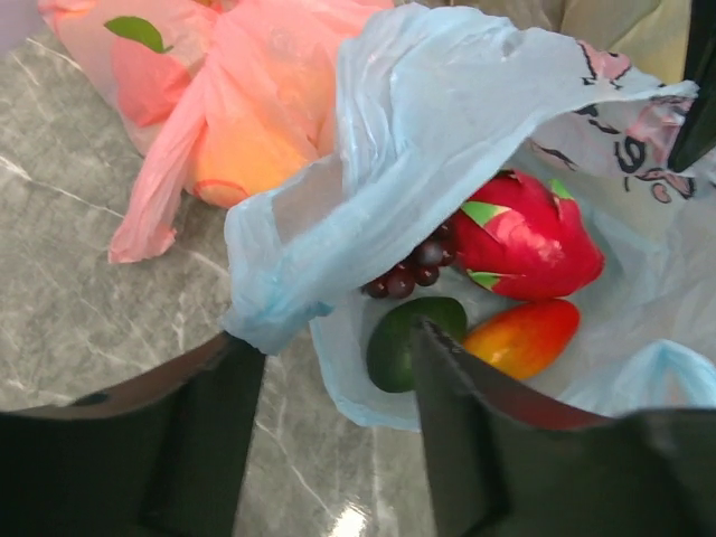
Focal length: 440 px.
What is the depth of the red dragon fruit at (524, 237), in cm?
31.4
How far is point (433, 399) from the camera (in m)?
0.110
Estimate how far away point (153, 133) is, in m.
0.300
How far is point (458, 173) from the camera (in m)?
0.131
